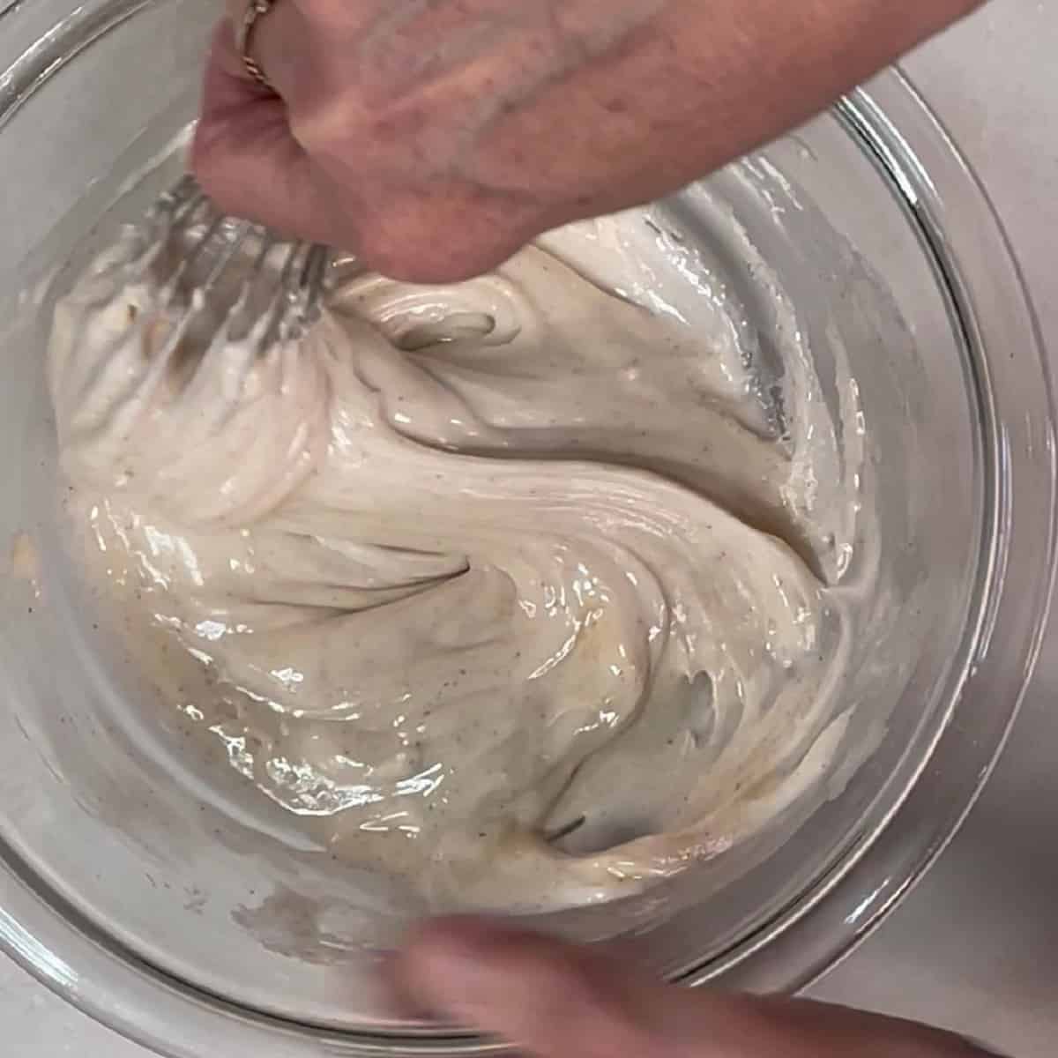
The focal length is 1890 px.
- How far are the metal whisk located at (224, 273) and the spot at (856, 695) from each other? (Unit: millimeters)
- About 212 millimeters
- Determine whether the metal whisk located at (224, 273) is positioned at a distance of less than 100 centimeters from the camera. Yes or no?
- Yes
